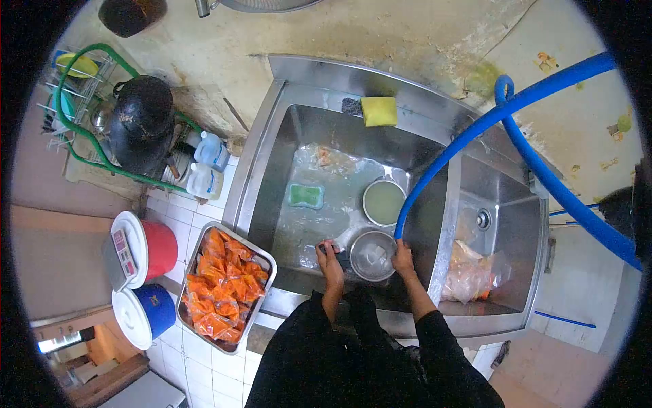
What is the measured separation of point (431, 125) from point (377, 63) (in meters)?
0.26

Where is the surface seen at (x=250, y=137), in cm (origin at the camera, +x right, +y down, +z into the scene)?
(-21.4, -19.9, 51.0)

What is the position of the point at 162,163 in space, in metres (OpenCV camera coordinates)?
(-0.820, -0.232, 0.757)

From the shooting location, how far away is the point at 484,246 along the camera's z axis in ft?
2.73

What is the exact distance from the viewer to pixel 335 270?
484 mm

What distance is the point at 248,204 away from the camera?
506 mm

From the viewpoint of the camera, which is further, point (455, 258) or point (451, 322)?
point (455, 258)

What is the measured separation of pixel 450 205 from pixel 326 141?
50.6cm

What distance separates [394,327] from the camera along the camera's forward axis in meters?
0.49

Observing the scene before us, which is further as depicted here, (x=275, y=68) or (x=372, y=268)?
(x=372, y=268)

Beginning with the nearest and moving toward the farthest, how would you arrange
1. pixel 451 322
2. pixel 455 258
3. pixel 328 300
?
pixel 328 300 → pixel 451 322 → pixel 455 258

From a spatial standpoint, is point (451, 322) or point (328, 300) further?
point (451, 322)

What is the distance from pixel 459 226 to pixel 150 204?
2.20 meters

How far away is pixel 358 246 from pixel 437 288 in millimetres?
361

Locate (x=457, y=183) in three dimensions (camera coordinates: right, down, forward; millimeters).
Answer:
(378, -84, 535)

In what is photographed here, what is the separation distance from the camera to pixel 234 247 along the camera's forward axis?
1.368 feet

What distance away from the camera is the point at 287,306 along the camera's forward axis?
0.45 m

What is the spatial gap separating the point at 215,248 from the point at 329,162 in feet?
1.83

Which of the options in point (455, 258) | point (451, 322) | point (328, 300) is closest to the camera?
point (328, 300)

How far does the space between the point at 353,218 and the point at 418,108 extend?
1.563 ft

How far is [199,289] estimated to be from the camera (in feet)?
1.27

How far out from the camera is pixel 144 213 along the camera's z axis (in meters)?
1.27

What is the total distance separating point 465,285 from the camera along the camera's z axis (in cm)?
70.9
